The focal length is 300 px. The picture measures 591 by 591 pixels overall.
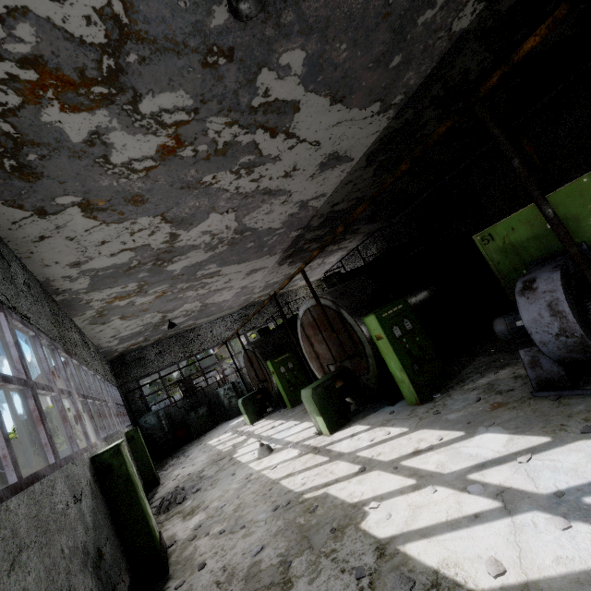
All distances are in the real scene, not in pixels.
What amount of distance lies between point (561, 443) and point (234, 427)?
15.2m

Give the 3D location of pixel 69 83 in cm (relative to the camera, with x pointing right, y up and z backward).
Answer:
(-289, 271, -378)

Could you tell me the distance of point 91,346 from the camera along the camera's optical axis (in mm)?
13039

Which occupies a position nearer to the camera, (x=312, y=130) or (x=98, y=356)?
(x=312, y=130)

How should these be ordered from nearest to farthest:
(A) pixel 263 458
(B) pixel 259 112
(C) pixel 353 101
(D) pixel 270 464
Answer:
(B) pixel 259 112, (C) pixel 353 101, (D) pixel 270 464, (A) pixel 263 458

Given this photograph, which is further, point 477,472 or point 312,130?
point 312,130

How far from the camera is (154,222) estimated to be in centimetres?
739

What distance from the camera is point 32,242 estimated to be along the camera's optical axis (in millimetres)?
6074

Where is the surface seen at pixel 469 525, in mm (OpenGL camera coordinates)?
(1955, -2587, -3318)

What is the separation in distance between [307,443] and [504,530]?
583cm

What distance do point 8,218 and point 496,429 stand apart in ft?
29.7

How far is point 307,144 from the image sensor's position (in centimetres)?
738

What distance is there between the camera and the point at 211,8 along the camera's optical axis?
3.75 metres

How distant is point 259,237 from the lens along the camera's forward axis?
11.6m

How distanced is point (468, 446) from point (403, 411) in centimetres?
260

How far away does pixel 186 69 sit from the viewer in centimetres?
430

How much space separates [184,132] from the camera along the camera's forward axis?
5.30 m

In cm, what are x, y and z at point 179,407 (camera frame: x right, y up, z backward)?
(-763, -739, -1945)

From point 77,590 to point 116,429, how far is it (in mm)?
8991

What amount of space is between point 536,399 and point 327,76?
22.7 feet

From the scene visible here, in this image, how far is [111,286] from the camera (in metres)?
9.55

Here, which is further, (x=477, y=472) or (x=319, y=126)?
(x=319, y=126)

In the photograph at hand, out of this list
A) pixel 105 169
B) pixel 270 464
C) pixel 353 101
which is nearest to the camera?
pixel 105 169
